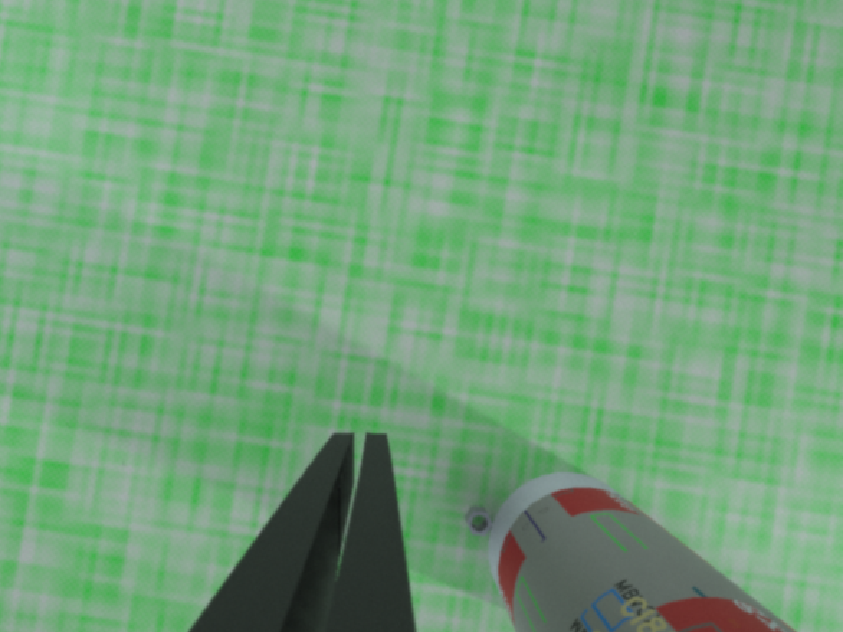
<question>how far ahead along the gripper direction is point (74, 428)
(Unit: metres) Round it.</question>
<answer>0.03 metres</answer>
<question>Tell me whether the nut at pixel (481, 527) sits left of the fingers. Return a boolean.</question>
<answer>False</answer>
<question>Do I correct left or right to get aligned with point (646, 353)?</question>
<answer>Right</answer>
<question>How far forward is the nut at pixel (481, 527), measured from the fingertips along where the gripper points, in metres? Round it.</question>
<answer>0.03 metres</answer>
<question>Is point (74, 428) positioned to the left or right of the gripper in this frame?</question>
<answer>Left</answer>
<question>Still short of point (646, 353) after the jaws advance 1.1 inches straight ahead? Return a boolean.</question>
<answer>True</answer>
